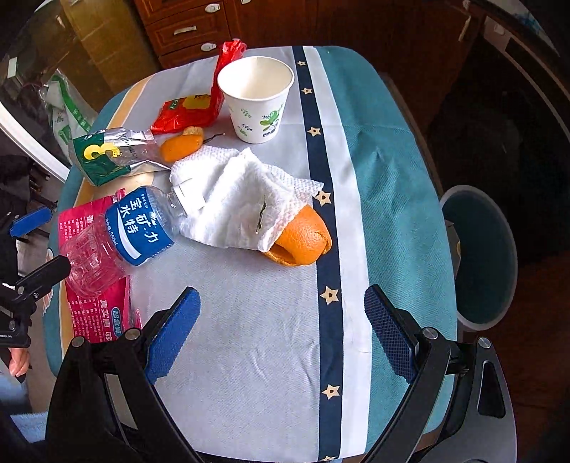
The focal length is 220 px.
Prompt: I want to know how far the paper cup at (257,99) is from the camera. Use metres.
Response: 0.158

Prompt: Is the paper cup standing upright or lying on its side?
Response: The paper cup is standing upright.

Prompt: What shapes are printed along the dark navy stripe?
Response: Small light-coloured stars

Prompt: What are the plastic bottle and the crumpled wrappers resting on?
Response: They are on a table or board with a striped fabric cover.

